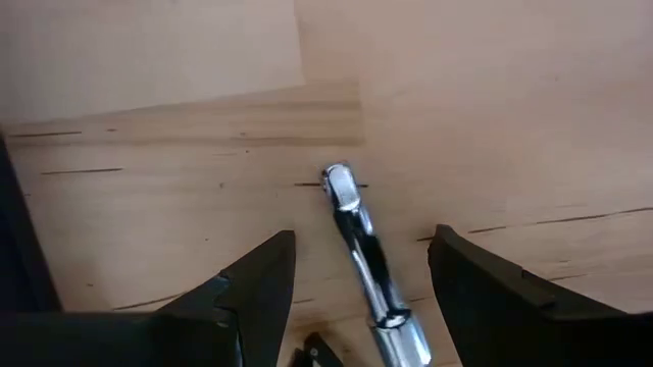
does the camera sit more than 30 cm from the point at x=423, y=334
no
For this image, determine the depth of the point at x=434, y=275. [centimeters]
About 9.9 cm from the camera.
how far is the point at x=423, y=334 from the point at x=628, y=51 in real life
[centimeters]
Looks like 11.2 cm.
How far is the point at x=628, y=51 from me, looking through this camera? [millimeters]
About 99 mm.
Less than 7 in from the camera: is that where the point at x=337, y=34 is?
yes
